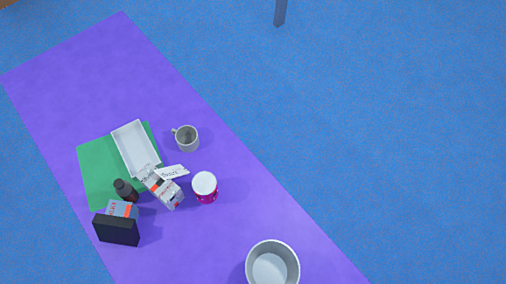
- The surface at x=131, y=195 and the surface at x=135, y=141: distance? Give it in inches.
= 8.8
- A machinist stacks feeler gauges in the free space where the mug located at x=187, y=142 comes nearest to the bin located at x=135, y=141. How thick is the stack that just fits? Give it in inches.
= 3.0
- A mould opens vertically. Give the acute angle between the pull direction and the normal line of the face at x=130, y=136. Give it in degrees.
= 0
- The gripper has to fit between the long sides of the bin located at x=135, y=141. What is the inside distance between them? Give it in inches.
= 3.9
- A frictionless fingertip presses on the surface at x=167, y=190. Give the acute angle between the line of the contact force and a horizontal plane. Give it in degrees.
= 90
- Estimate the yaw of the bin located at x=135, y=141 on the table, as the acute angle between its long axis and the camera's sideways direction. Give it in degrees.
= 58
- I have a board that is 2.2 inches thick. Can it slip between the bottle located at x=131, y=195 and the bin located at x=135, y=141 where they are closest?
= no
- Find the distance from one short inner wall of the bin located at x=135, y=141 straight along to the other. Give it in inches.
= 7.3
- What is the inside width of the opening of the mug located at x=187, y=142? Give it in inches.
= 2.7
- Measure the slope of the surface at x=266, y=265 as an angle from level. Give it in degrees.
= 0
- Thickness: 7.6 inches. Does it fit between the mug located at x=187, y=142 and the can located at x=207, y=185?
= no
